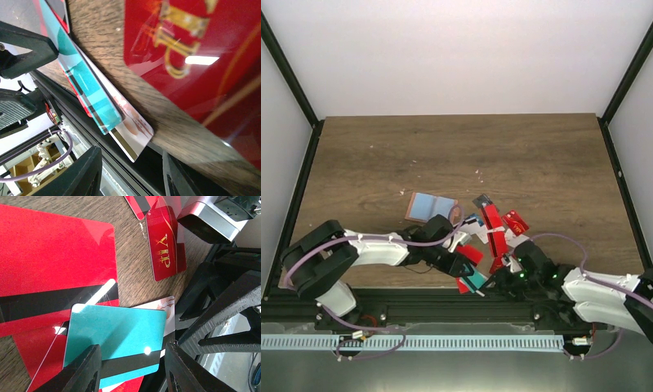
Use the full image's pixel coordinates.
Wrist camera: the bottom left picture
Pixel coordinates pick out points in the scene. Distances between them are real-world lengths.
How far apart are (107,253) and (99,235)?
0.45 inches

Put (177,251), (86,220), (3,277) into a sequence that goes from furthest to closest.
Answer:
(177,251) → (86,220) → (3,277)

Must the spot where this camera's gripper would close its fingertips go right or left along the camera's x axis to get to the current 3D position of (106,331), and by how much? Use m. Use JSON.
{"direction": "left", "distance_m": 0.017}

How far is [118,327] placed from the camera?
109 mm

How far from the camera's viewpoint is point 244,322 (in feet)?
1.113

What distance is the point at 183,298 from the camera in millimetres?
163

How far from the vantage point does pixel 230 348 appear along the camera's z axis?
5.02 inches

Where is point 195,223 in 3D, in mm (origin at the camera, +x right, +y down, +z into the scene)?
(48, -54, 120)

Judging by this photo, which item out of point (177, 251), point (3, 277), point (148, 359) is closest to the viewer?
point (3, 277)

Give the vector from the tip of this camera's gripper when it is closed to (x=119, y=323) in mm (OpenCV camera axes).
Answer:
(-9, -16, 15)

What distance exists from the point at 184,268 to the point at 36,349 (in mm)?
146

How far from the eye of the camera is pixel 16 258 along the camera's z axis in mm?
68

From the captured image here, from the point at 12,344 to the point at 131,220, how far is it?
0.100 m

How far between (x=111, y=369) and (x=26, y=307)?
0.220 ft

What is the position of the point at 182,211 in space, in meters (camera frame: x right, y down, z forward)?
(0.041, -0.068, 0.128)

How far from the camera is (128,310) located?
0.114 m

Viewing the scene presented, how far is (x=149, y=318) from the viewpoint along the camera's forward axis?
0.129 meters

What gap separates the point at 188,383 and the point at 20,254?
0.088m

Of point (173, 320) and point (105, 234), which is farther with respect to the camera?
point (173, 320)

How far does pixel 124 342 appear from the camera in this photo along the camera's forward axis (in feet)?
0.375

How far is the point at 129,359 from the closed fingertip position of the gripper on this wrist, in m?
0.028

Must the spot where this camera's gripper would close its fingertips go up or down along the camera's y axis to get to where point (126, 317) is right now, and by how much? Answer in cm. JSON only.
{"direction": "up", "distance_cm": 1.9}

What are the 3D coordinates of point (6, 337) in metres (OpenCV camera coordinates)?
(-0.055, 0.018, 0.069)

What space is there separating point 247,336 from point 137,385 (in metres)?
0.098

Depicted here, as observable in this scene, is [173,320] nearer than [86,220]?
No

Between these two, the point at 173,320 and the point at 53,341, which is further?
the point at 173,320

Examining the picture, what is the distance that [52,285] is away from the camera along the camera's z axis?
79mm
